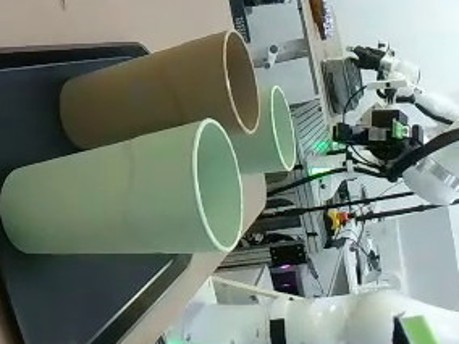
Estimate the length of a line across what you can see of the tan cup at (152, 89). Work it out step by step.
Real size ≈ 16.6 cm
Edges: (60, 99), (254, 79)
Size in the image = √((254 - 60)² + (99 - 79)²) = 195 px
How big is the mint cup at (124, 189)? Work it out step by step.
Real size ≈ 17.1 cm
Edges: (1, 196), (241, 184)
Size in the image = √((241 - 1)² + (196 - 184)²) = 240 px
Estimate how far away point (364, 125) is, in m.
0.996
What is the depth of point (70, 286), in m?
0.450
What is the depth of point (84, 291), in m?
0.468
